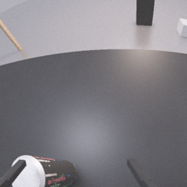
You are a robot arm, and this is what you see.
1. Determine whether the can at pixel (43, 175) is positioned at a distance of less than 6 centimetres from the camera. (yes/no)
no
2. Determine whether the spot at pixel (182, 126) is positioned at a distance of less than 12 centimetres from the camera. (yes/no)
no
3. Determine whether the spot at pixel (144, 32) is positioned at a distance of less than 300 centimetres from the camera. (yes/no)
yes
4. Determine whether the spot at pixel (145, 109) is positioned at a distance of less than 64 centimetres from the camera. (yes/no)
yes
